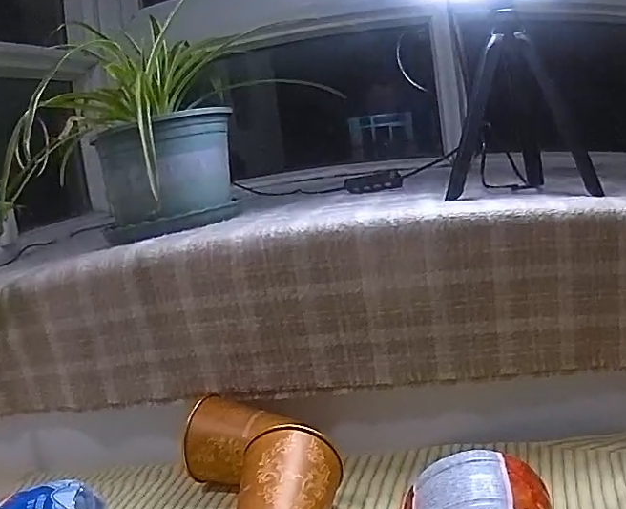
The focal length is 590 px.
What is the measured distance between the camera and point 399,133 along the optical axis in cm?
116.2

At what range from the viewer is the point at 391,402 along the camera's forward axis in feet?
1.50

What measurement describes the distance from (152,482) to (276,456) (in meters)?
0.17

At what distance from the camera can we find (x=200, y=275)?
464 mm

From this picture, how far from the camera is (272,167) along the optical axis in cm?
123.1

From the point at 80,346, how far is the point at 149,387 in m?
0.08

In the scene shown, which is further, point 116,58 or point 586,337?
point 116,58

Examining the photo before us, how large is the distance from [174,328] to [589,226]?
334 mm

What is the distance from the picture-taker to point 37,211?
3.305 feet

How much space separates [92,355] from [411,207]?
0.987 ft

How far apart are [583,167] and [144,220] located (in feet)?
1.31

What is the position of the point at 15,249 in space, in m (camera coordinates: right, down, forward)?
(-0.415, -0.031, 0.757)

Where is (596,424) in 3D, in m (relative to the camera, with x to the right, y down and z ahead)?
(0.232, 0.129, 0.425)

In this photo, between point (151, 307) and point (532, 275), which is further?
point (151, 307)

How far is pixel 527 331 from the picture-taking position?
1.375 ft

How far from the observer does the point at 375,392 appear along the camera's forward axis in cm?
45.7

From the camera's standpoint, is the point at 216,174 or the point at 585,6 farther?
the point at 585,6

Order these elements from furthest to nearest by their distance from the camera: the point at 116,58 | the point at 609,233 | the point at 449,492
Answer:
the point at 116,58
the point at 609,233
the point at 449,492

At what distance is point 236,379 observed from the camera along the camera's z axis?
474mm

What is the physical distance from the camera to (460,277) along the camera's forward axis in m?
0.42

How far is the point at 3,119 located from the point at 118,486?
2.350ft

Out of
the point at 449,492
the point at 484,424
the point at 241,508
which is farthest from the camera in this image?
the point at 484,424

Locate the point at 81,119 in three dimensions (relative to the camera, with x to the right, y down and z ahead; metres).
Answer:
(-0.230, -0.147, 0.555)
